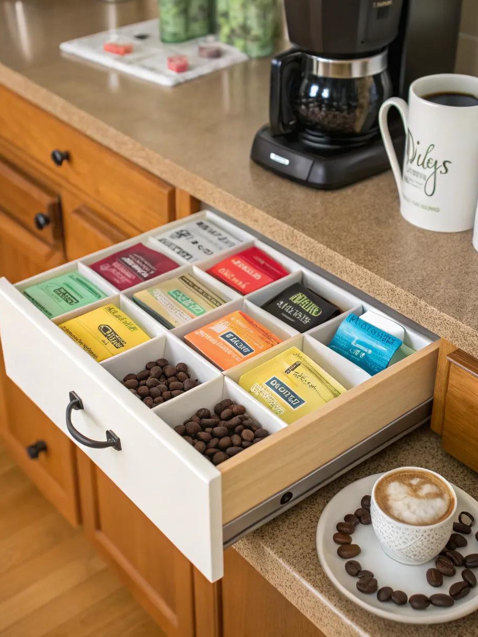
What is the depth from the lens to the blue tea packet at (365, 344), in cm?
101.9
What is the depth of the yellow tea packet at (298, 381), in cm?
94.8
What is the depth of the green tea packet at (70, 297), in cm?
110.0
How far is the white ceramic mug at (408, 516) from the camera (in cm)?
82.9
